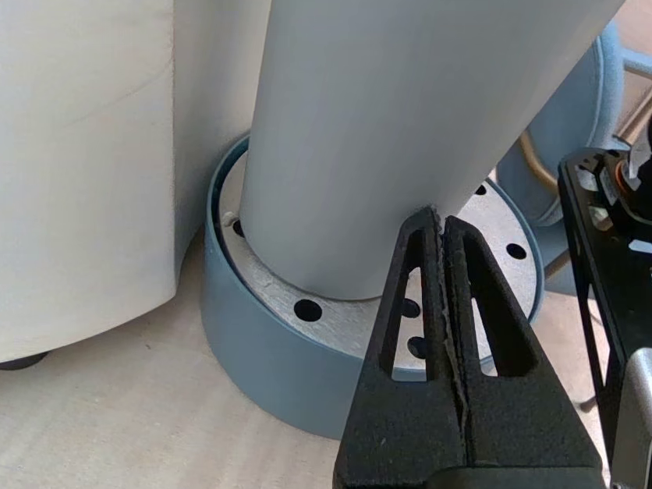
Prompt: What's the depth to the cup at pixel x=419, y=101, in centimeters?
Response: Roughly 10.1 centimeters

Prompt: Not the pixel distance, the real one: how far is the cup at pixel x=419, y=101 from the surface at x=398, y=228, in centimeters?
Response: Roughly 3.5 centimeters

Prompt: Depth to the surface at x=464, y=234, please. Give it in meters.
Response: Roughly 0.115 meters

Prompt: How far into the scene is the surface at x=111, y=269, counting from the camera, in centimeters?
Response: Roughly 15.0 centimeters

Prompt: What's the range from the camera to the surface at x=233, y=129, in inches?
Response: Roughly 7.1 inches

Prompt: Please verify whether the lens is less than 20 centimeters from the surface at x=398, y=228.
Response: Yes

